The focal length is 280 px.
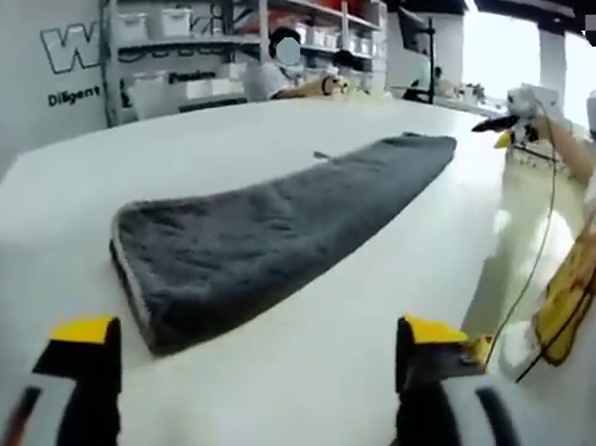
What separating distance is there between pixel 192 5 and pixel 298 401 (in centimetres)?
331.7

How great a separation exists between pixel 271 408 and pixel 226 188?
31.8 cm

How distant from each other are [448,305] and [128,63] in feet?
9.54

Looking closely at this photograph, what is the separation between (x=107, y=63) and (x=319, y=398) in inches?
112.59

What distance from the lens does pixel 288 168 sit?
0.48 meters

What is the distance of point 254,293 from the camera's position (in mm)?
202

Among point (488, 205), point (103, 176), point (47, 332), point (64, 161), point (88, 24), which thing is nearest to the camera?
point (47, 332)

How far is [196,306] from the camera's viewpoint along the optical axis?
6.84 inches

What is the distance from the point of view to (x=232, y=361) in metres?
0.17

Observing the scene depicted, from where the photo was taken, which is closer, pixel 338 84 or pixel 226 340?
pixel 226 340

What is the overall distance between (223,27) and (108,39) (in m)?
1.39

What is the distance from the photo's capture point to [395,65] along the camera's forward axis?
4946 millimetres

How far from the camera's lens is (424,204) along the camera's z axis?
1.216ft

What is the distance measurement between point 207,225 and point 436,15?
21.989ft

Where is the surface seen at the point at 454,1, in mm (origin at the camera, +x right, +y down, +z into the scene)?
(3428, -4355, 3735)

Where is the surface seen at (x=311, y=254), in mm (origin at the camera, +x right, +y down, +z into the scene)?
(12, 28, 244)

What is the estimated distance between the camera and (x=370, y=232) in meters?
0.30

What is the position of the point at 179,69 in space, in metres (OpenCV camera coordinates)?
(-1.218, -1.583, 2.412)

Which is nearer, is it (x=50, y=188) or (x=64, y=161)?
(x=50, y=188)

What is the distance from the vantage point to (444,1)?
3856 mm

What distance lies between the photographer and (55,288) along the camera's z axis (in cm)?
19.0

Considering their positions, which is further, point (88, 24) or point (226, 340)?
point (88, 24)

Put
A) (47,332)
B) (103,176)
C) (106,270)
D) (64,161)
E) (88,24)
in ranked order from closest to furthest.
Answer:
(47,332), (106,270), (103,176), (64,161), (88,24)
